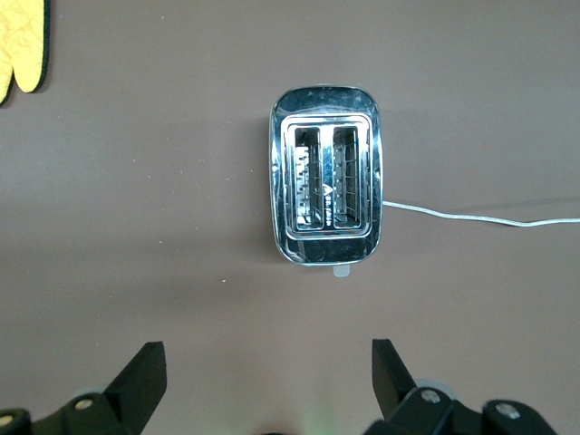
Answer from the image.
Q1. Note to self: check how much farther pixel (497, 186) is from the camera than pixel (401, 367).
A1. 551 mm

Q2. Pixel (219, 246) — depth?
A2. 670 mm

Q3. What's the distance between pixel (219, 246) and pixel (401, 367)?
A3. 575 mm

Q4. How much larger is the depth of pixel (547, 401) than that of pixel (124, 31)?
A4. 113 mm

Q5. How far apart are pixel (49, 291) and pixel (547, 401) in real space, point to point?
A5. 1036 mm

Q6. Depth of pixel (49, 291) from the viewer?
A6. 669 mm

